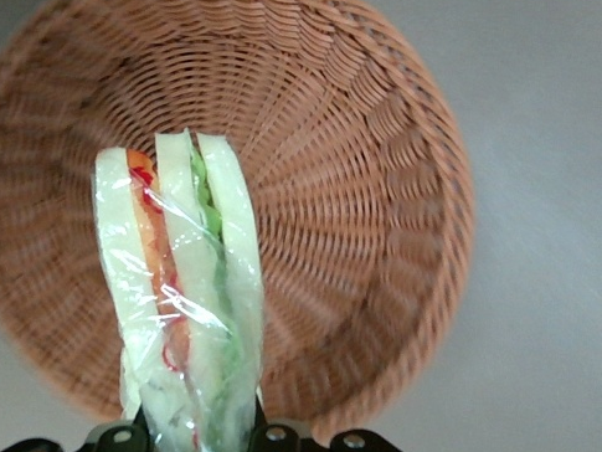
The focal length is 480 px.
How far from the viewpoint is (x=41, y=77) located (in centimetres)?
26.3

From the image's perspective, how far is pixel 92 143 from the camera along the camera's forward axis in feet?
0.97

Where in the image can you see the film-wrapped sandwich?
(189, 299)

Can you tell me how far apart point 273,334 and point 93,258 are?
13.2 centimetres

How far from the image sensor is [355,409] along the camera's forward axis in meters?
0.29

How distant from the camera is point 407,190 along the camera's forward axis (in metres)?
0.28

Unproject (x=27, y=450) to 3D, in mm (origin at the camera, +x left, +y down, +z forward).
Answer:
(58, 48, 100)

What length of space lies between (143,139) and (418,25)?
0.585 feet

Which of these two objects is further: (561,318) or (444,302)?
(561,318)

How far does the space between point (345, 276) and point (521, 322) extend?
0.12 metres

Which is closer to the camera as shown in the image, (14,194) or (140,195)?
(140,195)

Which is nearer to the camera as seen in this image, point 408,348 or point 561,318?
point 408,348

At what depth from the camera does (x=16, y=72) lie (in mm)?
252

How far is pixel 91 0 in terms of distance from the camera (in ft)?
0.79

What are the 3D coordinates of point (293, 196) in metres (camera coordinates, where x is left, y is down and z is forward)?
(0.005, -0.018, 0.296)

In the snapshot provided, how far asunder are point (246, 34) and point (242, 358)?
8.19 inches

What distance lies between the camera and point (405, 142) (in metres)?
0.26

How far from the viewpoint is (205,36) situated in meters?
0.28
